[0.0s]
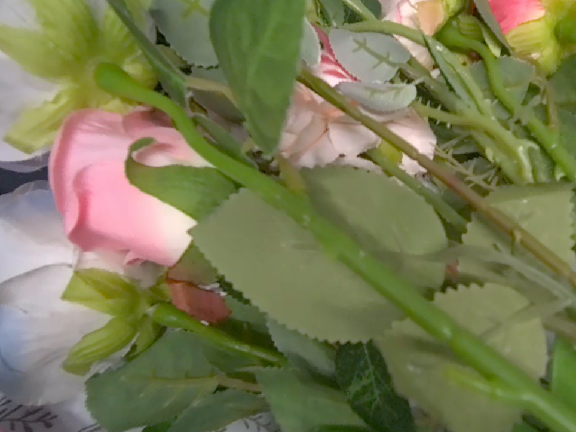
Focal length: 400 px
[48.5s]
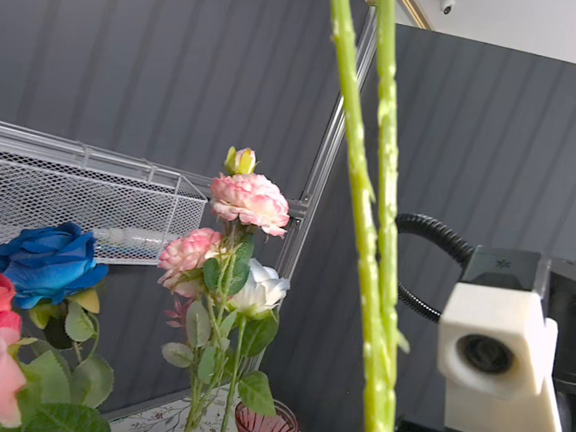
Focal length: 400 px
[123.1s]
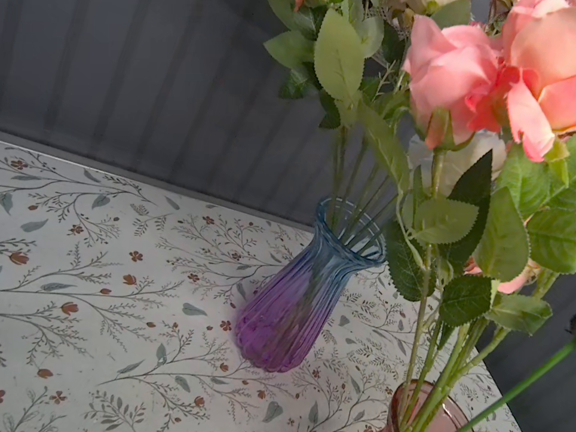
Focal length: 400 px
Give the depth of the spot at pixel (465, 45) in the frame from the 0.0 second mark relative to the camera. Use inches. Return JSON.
{"answer_in": 6.3}
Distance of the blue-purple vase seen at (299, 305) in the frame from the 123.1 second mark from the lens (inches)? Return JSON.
{"answer_in": 19.3}
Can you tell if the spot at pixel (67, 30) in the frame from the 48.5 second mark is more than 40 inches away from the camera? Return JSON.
{"answer": false}
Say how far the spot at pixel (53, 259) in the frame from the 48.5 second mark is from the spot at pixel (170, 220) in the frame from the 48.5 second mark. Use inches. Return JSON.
{"answer_in": 14.3}
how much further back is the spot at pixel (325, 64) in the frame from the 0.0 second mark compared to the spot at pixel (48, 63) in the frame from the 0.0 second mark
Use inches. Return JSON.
{"answer_in": 1.0}
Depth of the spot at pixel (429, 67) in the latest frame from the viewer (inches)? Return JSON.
{"answer_in": 7.7}
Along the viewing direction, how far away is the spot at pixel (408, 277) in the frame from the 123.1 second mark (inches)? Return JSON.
{"answer_in": 10.3}
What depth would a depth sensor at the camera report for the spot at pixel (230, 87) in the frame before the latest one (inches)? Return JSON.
{"answer_in": 31.2}
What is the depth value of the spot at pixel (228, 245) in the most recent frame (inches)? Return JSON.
{"answer_in": 26.8}
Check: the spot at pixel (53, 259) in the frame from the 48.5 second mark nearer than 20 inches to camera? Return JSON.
{"answer": true}
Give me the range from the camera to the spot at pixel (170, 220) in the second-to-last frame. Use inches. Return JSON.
{"answer_in": 26.8}
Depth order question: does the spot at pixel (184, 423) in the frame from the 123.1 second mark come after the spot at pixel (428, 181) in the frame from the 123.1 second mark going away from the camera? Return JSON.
{"answer": true}
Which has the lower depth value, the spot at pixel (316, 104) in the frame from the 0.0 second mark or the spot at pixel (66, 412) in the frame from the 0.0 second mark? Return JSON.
{"answer": "spot at pixel (316, 104) in the frame from the 0.0 second mark"}
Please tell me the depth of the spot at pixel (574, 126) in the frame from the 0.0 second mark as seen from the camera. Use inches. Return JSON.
{"answer_in": 5.2}
